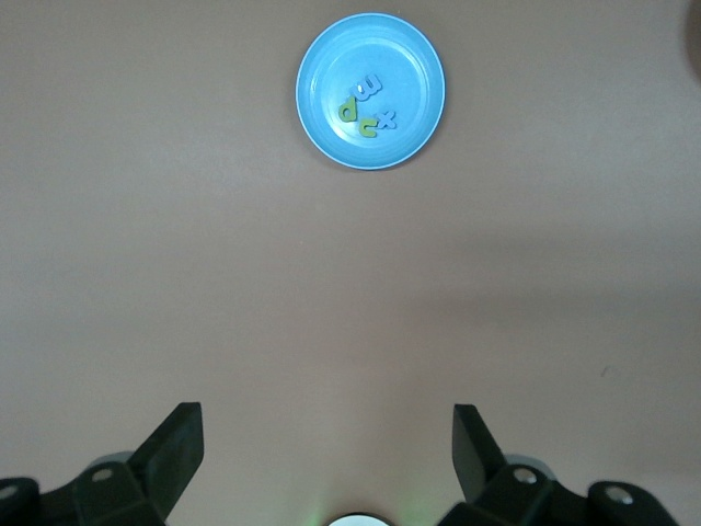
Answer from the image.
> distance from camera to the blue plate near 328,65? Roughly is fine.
around 58 centimeters
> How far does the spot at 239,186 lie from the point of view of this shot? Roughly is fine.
around 62 centimeters
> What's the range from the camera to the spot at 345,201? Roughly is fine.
around 62 centimeters
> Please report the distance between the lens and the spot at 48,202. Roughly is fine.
around 65 centimeters
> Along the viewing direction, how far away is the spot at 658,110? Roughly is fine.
around 57 centimeters
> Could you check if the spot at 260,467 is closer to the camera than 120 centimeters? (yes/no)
yes
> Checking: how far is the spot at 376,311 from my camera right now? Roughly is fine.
around 65 centimeters
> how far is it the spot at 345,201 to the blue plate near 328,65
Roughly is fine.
around 19 centimeters
